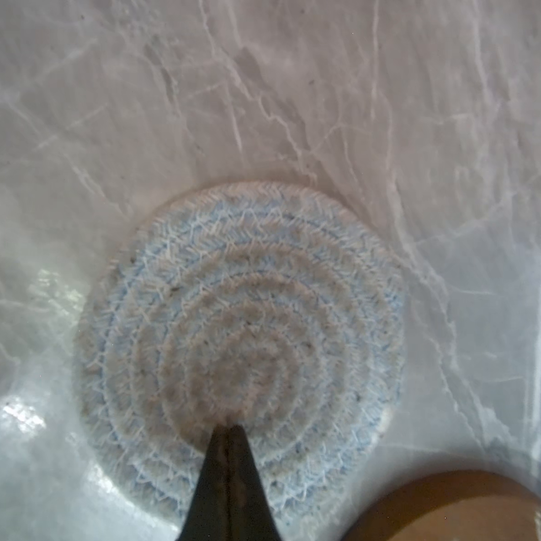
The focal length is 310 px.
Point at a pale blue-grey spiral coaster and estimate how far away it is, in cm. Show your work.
Location: (241, 322)
Edges: (77, 354), (402, 351)
Size in the image = sqrt((402 - 77)**2 + (354 - 351)**2) = 325 px
Real size ~ 10.7 cm
Depth = focal length * real size / size in the image = 310 * 10.7 / 325 = 10.2 cm
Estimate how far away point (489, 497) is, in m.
0.105
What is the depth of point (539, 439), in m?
0.118
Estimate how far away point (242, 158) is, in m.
0.093
